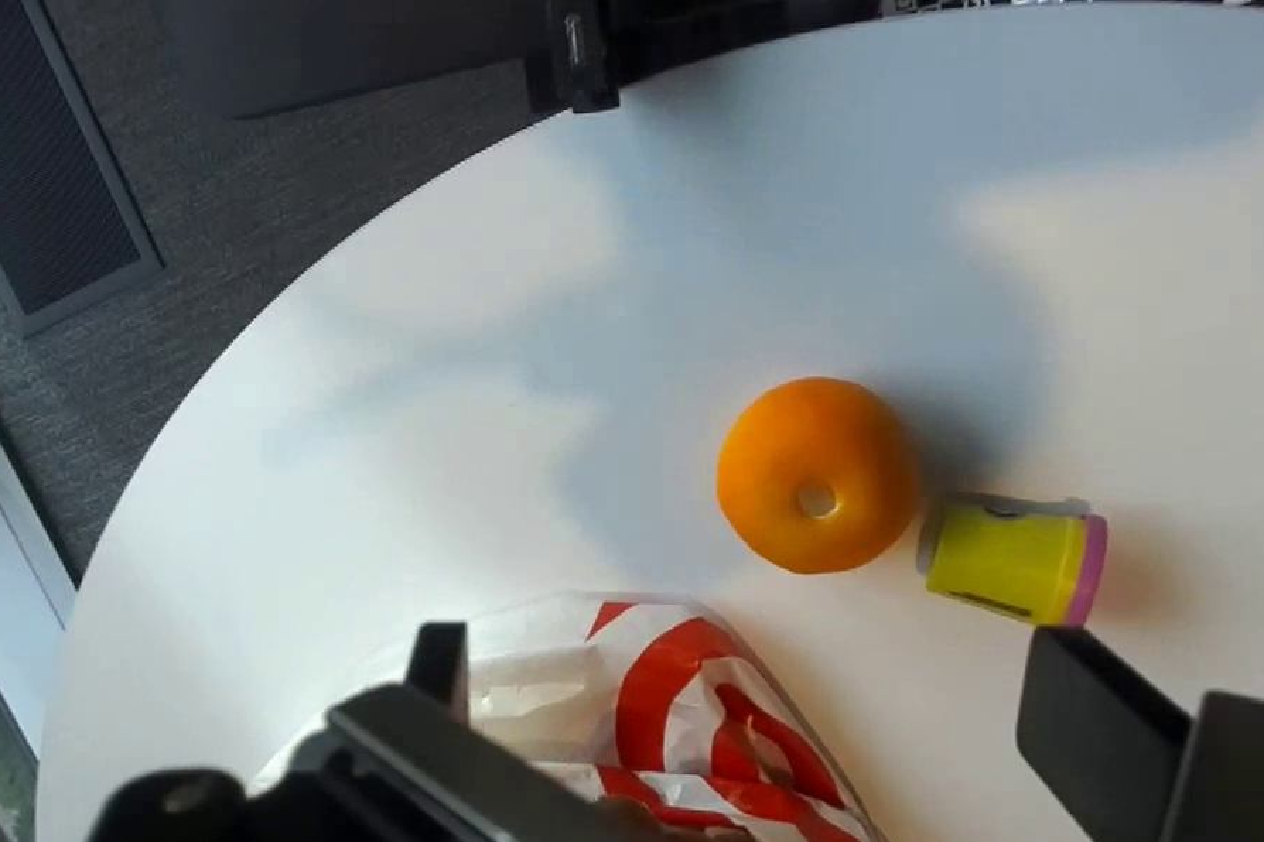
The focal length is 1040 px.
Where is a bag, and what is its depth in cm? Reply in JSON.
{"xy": [683, 691], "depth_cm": 41.5}
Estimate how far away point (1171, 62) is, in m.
0.362
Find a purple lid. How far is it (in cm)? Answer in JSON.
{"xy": [1090, 571], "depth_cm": 36.4}
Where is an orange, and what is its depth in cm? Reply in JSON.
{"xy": [819, 473], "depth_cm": 38.2}
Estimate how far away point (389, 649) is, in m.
0.510
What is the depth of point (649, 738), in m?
0.416
